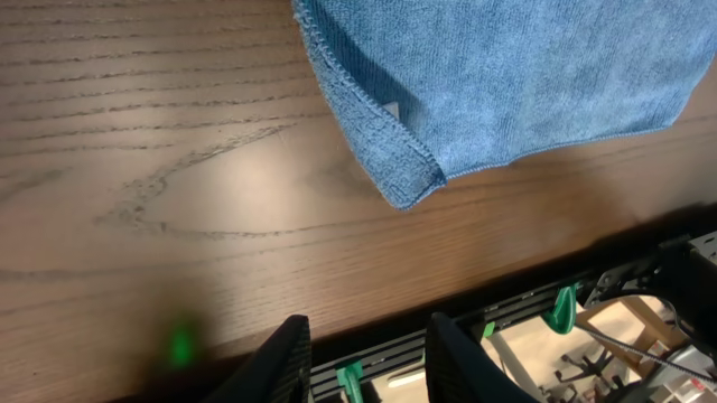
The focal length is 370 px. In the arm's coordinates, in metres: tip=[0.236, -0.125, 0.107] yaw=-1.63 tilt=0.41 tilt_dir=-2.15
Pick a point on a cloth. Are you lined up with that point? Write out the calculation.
Cloth: at (519, 77)
Where the gripper would land: (277, 133)
Error right in the picture ≈ 0.141 m
Error up in the picture ≈ 0.014 m
Picture right, in the arm's axes = (cos(yaw), sin(yaw)) = (cos(-1.63), sin(-1.63)) = (-0.059, -0.998)
Picture up, in the arm's axes = (-sin(yaw), cos(yaw)) = (0.998, -0.059)
Move = error right × picture right + error up × picture up = 0.141 × (-0.059, -0.998) + 0.014 × (0.998, -0.059) = (0.006, -0.142) m
Goal = tip + move = (0.236, -0.125) + (0.006, -0.142) = (0.242, -0.267) m
Distance to move = √(0.006² + (-0.142)²) = 0.142 m
Lined up (within 0.02 m)? 0.142 ≥ 0.02, so no
